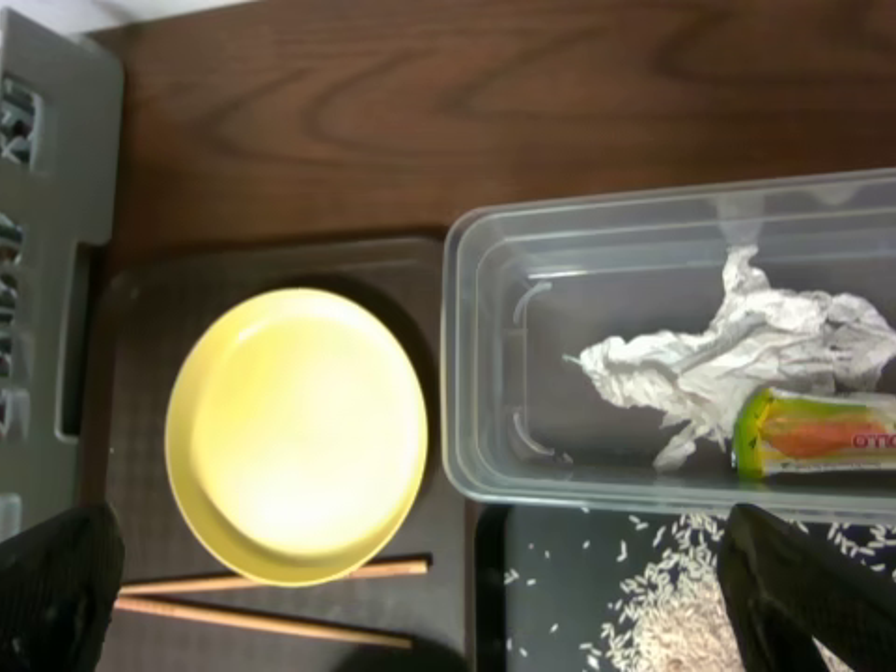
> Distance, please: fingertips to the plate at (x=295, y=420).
12.6 inches
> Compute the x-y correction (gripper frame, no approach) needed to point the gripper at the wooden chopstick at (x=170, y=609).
Left by 6.6 inches, down by 10.8 inches
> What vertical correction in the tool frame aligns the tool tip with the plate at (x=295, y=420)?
Down by 5.9 inches
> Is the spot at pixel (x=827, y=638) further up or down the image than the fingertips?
Down
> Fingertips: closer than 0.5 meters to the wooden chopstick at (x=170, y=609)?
Yes
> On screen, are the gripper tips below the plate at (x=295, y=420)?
Yes
